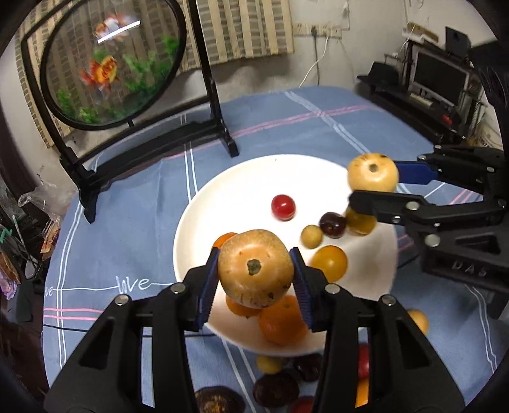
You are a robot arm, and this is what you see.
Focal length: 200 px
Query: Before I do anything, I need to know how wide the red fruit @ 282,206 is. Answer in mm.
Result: Best guess: 30 mm.
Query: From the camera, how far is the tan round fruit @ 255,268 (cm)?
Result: The tan round fruit @ 255,268 sits about 9.6 cm away.
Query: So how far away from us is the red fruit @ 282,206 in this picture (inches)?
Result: The red fruit @ 282,206 sits about 9.0 in away.
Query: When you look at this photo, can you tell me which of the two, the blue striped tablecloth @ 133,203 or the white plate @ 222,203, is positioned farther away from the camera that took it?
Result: I'd go with the blue striped tablecloth.
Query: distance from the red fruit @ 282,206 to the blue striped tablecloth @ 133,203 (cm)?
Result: Roughly 26.6 cm in a straight line.
